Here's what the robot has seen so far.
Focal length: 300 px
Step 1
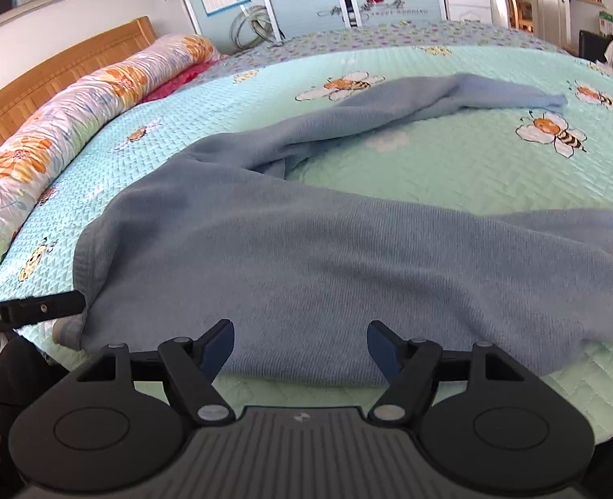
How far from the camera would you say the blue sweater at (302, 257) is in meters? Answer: 0.215 meters
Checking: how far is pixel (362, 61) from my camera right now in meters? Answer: 0.633 meters
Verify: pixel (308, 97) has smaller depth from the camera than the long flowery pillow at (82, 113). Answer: yes
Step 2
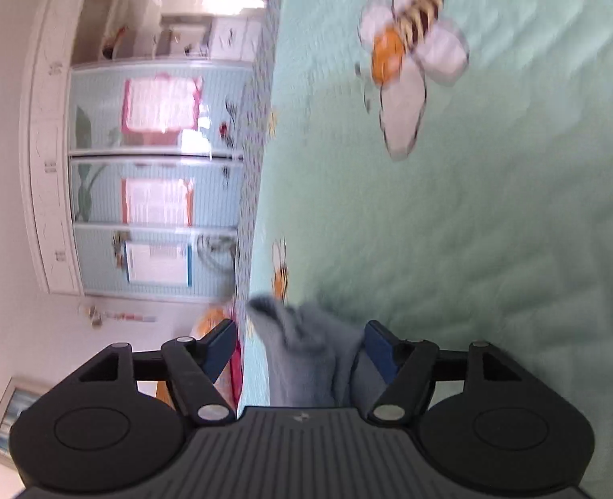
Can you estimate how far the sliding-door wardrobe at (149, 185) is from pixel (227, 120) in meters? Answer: 0.815 meters
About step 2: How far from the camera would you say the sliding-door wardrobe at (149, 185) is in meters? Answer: 2.149 meters
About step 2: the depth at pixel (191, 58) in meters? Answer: 1.797 meters
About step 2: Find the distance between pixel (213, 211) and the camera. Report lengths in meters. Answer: 2.387 meters
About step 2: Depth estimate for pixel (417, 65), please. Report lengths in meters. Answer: 0.124 meters
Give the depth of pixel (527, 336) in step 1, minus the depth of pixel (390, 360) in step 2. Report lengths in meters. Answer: 0.036 meters
